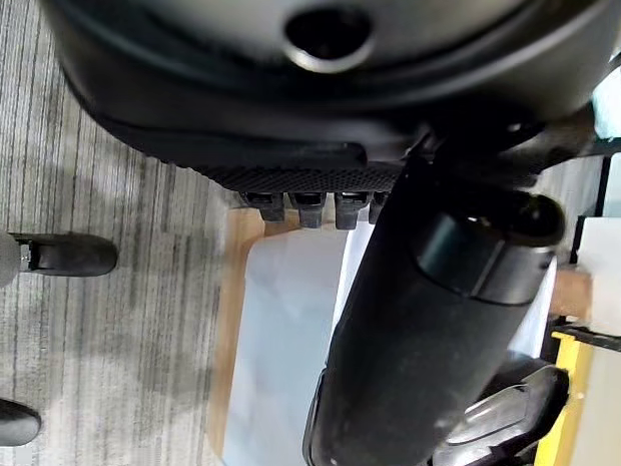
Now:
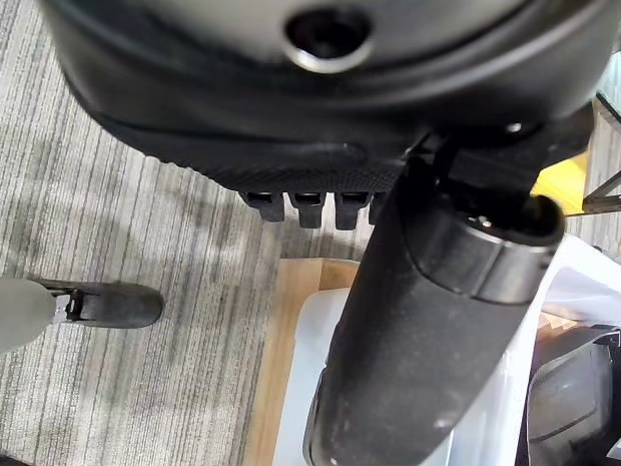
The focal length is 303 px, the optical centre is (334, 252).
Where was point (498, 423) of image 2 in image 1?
hidden
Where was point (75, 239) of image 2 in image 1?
[21, 191]
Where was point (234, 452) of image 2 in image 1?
[201, 379]
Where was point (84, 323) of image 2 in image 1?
[43, 272]
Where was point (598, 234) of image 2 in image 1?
hidden
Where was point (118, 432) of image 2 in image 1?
[90, 369]
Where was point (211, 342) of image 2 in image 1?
[169, 287]
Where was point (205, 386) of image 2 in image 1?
[168, 326]
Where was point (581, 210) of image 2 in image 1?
hidden
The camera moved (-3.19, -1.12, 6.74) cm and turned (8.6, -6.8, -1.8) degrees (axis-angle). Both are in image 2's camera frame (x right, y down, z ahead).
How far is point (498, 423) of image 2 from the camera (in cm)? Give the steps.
Match in image 1: hidden, so can't triangulate
Estimated depth ≈ 16.1 cm
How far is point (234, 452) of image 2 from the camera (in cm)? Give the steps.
Match in image 1: (201, 379)
Lens distortion: small
Corrected for the turn = (201, 379) rotated by (-8.6, 6.8, 1.8) degrees = (229, 425)
Disparity in y = 425 − 452 = -27 px
Pixels from centre = 425 − 252 = 173 px
Depth = (focal length × move down − pixels from centre × move ahead) / disparity = (303 × (-1.12) − 173 × 6.74) / (-27) = (-339.36 − 1166.02) / (-27) = -1505.38 / (-27) = 55.8 cm
